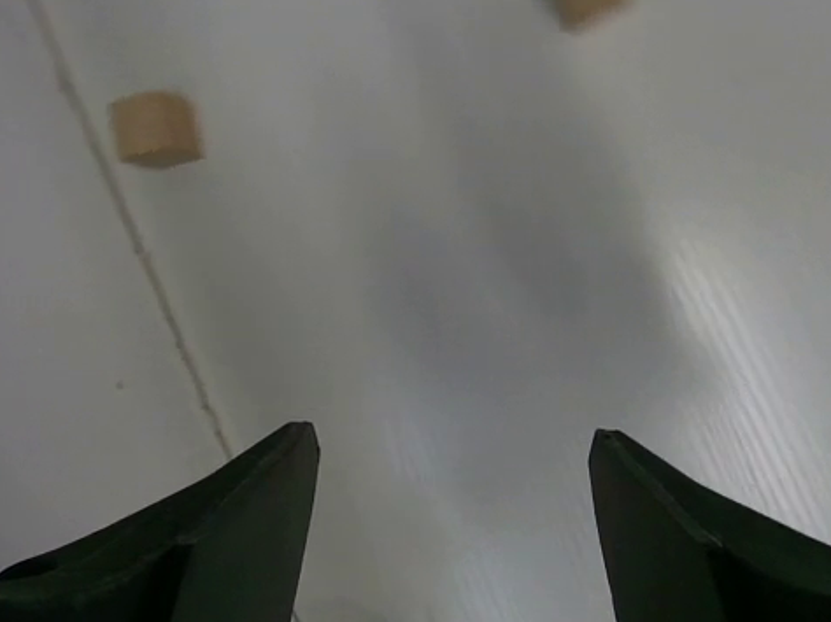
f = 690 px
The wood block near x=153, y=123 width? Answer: 4.0 centimetres
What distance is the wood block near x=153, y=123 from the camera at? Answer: 34.0 centimetres
